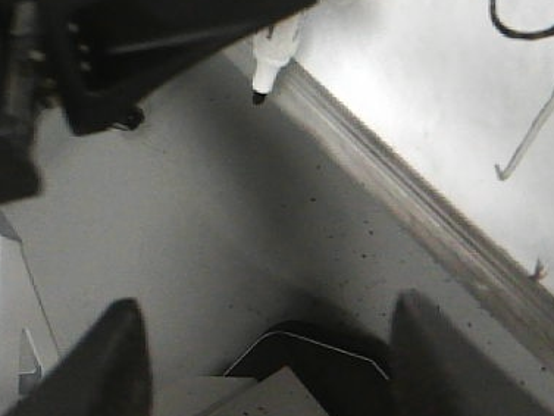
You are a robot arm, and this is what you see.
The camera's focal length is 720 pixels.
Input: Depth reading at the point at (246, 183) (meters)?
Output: 1.25 m
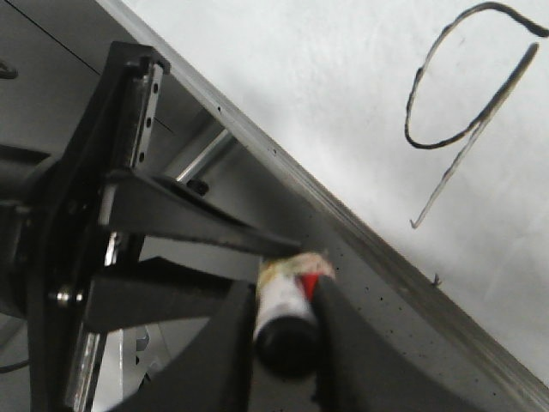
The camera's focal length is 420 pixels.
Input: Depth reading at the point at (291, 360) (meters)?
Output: 0.09 m
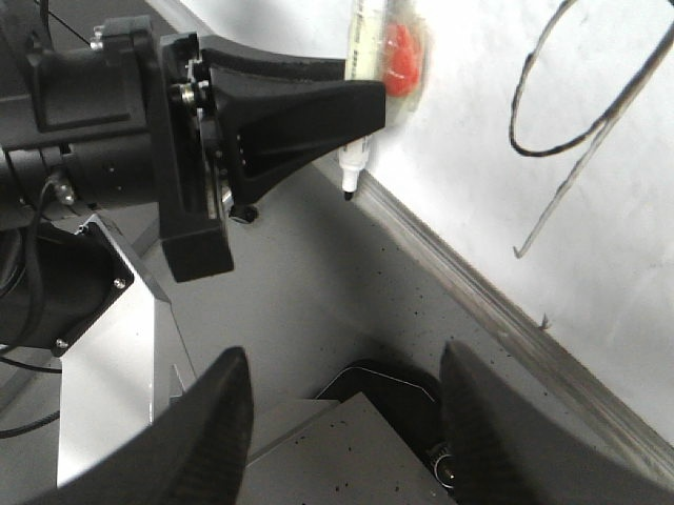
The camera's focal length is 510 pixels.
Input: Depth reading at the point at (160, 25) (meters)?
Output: 0.39 m
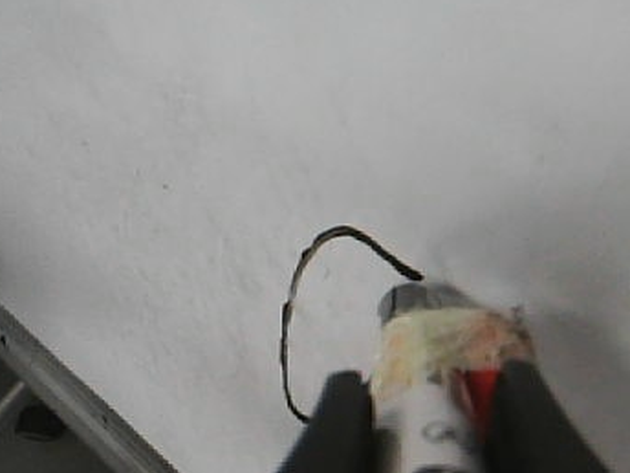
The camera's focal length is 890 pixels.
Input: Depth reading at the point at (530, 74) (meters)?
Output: 0.19 m
